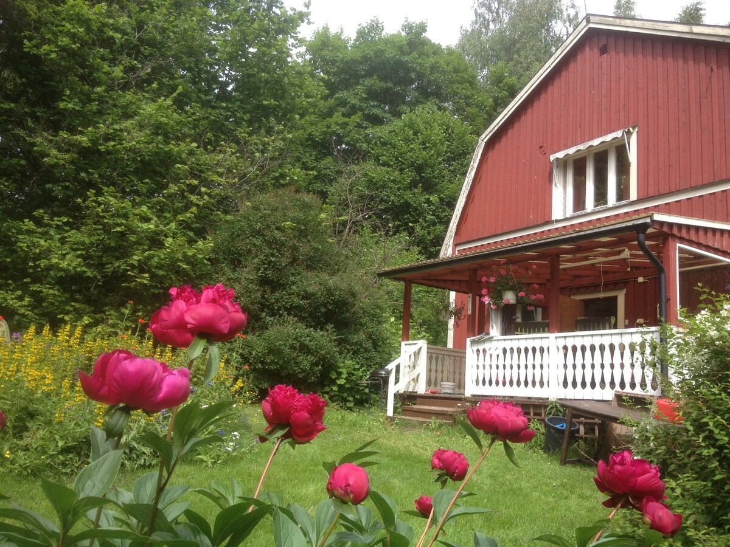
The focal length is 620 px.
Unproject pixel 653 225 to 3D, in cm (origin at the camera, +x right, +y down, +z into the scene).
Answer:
(391, -65, 834)

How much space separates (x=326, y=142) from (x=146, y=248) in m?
16.0

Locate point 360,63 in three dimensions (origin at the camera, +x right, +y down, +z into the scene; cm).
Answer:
(-23, -1041, 3052)

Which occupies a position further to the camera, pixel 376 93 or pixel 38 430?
pixel 376 93

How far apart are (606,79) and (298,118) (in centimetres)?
1152

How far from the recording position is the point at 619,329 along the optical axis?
8797 millimetres

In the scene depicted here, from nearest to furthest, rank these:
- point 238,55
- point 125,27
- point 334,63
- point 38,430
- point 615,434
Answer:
1. point 38,430
2. point 615,434
3. point 125,27
4. point 238,55
5. point 334,63

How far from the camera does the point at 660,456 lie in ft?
12.3

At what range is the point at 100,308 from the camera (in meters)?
13.9

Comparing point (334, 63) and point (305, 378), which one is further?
point (334, 63)

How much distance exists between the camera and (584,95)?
1248 centimetres

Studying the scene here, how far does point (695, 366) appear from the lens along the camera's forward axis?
12.7ft

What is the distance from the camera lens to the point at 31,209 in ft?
48.1

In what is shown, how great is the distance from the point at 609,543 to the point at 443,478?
51 cm

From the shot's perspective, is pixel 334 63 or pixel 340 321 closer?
pixel 340 321

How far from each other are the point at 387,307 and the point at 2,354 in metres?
9.97

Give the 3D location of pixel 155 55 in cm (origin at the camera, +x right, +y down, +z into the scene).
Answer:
(-569, -592, 1672)

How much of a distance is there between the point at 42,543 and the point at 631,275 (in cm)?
1217

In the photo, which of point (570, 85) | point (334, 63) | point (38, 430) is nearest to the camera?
point (38, 430)

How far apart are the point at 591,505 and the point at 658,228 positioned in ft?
14.4

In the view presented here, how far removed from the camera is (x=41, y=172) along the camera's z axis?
14.6 metres

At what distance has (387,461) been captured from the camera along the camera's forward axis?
7.23 meters

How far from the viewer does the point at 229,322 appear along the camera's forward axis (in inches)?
50.6
